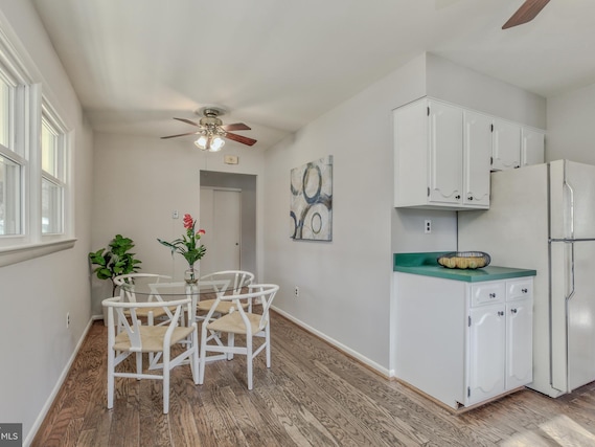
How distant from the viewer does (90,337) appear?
3.35 m

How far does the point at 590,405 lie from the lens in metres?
2.28

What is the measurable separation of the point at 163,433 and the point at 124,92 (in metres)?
2.77

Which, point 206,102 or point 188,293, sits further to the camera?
point 206,102

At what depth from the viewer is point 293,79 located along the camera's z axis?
2700 mm

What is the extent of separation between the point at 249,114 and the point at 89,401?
2.91 m

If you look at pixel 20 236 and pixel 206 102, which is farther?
pixel 206 102

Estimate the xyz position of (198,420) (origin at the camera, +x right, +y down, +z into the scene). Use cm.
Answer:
(-63, 123, 197)

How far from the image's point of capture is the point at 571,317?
7.71 feet

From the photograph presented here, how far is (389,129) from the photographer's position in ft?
8.72

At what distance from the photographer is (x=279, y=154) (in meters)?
4.50

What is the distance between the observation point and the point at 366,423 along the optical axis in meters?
1.99

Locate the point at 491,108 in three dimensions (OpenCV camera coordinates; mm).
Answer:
(1659, -985, 2792)

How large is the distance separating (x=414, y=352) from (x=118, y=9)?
301 cm

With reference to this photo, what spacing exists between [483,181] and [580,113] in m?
1.24

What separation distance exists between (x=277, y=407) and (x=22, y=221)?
6.30ft

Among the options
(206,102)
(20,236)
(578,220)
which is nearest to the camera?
(20,236)

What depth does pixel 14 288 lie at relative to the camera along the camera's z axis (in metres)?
1.48

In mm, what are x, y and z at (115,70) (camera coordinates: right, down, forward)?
(-1456, -1220, 2477)

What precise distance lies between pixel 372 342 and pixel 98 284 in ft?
11.2

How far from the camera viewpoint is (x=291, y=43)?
86.4 inches

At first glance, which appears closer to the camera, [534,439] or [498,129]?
[534,439]

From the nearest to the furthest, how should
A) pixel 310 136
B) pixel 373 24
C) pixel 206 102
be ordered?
1. pixel 373 24
2. pixel 206 102
3. pixel 310 136
